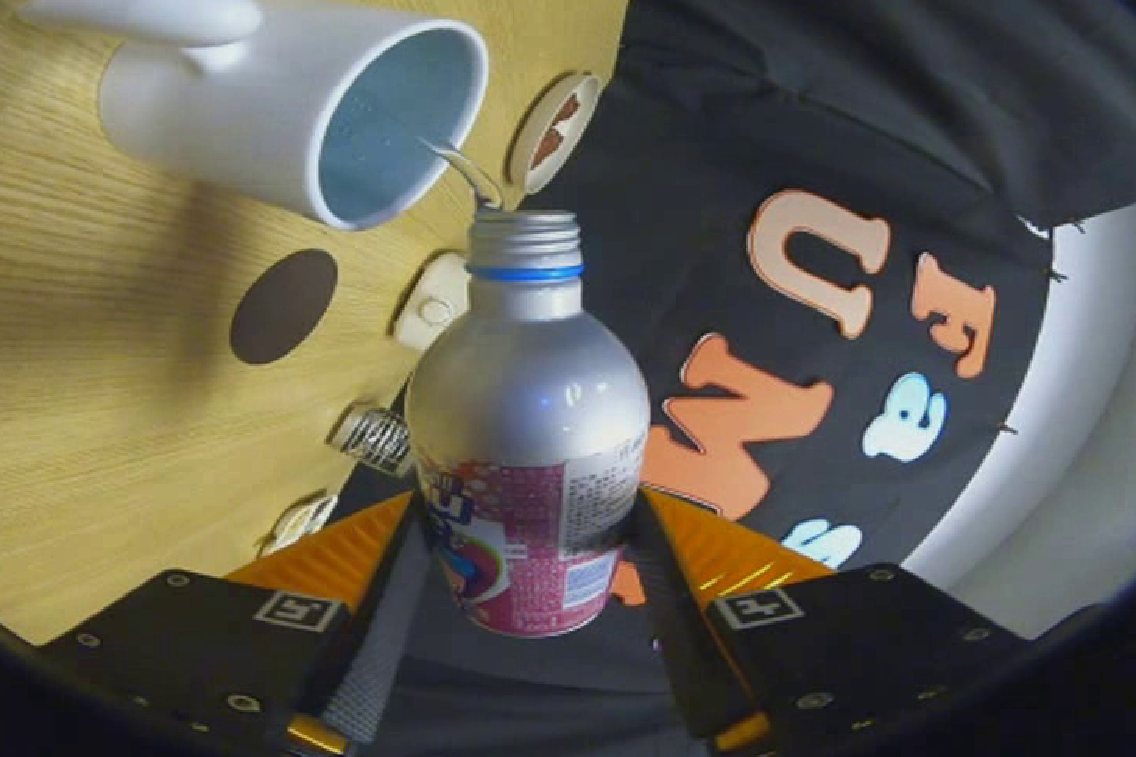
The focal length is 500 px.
<question>To pick up the bottle located at <525, 401>, how wide is it across?</question>
<answer>58 millimetres</answer>
<question>Looking at this photo, what's the depth of the bottle located at <525, 401>?</question>
<answer>105 millimetres</answer>
